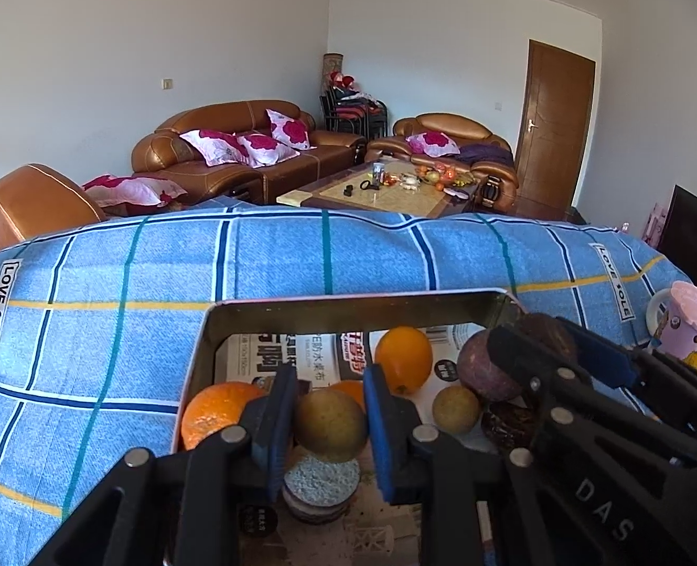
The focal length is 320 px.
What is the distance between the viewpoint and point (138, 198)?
3.381ft

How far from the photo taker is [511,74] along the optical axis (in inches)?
114.82

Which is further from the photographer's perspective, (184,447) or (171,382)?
(171,382)

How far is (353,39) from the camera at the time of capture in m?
3.345

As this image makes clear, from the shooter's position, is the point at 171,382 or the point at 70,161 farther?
the point at 70,161

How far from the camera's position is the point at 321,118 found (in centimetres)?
373.1

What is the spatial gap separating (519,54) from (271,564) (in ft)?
14.655

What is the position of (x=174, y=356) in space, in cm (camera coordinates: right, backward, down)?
(-11.5, -18.7, 4.9)

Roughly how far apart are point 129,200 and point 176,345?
3.783 feet

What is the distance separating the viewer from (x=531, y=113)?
10.100 feet

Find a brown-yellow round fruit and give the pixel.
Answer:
[331, 424]

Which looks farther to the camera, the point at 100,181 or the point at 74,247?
the point at 100,181

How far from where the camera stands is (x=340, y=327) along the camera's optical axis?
0.674ft

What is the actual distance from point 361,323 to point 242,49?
3293 mm

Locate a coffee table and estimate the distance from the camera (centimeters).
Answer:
(384, 193), 153.1 centimeters

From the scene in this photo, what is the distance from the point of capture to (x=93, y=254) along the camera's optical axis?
204mm

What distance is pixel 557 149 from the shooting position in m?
3.158

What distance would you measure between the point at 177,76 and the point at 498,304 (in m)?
2.789

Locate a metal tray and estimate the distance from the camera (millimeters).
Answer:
(338, 304), 192 millimeters

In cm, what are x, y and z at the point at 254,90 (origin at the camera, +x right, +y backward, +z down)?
(-91.3, -272.0, -195.1)
